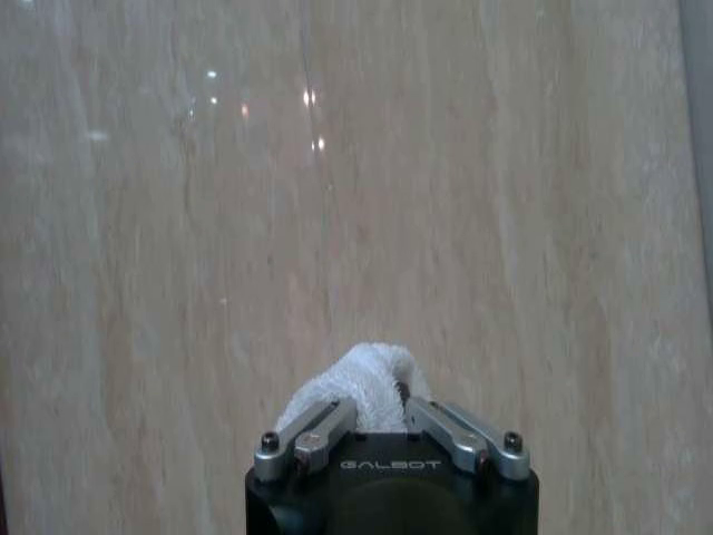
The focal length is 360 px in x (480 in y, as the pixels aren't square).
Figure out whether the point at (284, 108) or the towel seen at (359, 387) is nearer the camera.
towel seen at (359, 387)
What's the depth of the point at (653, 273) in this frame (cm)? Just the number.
22.8
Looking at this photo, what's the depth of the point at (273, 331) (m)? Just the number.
0.235
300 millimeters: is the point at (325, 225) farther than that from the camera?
No.
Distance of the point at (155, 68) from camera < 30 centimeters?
Yes.
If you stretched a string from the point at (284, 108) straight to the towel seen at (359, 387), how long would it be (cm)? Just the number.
14.7
